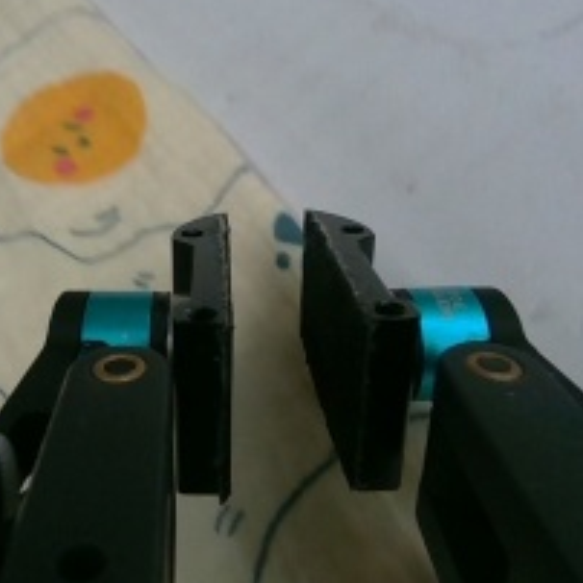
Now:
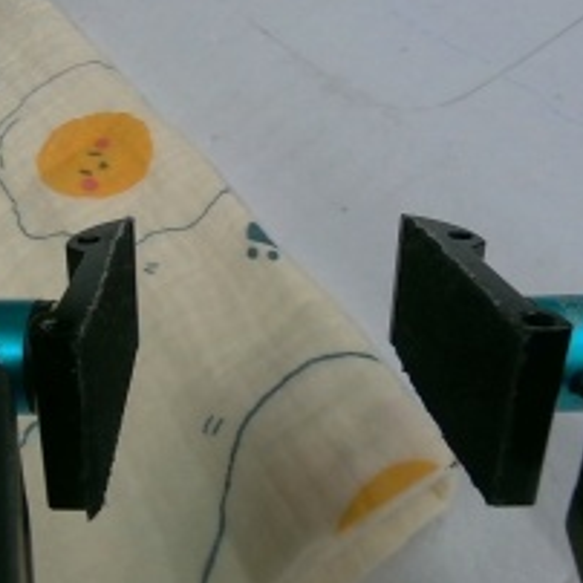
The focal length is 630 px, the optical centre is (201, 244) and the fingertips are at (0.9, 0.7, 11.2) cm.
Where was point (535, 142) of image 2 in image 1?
out of view
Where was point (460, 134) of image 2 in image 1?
[572, 73]
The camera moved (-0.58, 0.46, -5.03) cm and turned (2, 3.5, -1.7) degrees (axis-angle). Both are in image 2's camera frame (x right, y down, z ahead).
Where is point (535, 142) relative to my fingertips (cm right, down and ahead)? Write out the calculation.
Same point in image 1: out of view, so can't triangulate
Depth by eye ~ 17.8 cm
Right of the camera = (x - centre x) * depth / focal length = (535 - 201) * 17.8 / 630 = 9.4 cm
Down from the camera = (y - centre y) * depth / focal length = (142 - 244) * 17.8 / 630 = -2.9 cm
From the fingertips = (right, down, depth) - fingertips = (9.4, -2.9, 17.8) - (0.9, 0.7, 11.2) = (8.5, -3.6, 6.6) cm
Is that point where the fingertips would close? no
